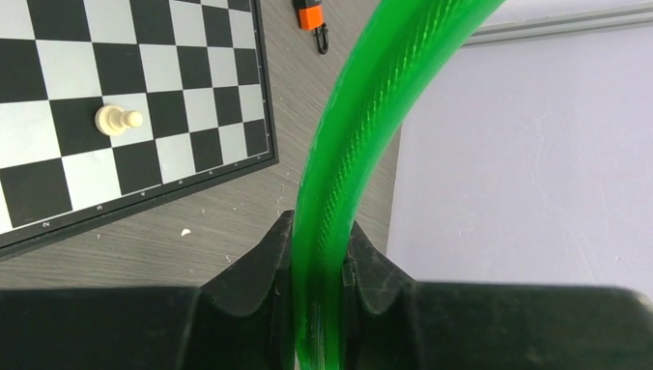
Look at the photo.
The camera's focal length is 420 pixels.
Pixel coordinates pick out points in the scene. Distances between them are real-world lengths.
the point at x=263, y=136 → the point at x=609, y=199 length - 61 cm
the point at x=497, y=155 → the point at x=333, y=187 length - 80 cm
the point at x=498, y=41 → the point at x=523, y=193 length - 33 cm
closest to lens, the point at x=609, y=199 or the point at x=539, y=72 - the point at x=609, y=199
